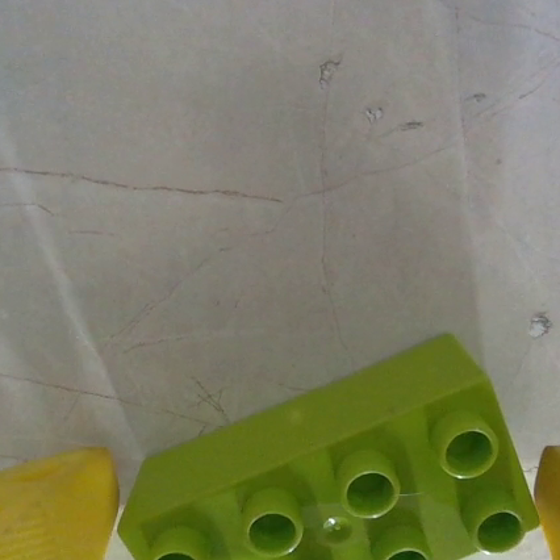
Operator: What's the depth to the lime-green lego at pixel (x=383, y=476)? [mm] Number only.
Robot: 82
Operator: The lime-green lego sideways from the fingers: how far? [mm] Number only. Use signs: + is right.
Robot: +9
